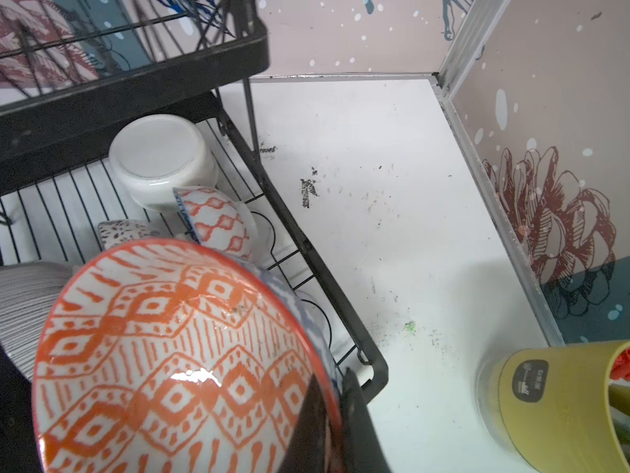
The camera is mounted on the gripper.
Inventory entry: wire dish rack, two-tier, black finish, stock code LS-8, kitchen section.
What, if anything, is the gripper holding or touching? A bowl with an orange and white pattern.
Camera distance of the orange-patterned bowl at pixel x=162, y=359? Approximately 0.132 m.
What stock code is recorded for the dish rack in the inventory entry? The recorded stock code is LS-8.
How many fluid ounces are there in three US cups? Three US cups equal 24 US fluid ounces.
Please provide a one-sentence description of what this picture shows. A gripper holds a bowl with an orange and white pattern beside a black wire dish rack containing other dishes, with a white surface and a yellow container to the right.
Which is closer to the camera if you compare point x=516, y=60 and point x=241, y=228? Should be point x=241, y=228.
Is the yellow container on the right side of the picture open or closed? Open.
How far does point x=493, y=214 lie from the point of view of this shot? Around 0.418 m.
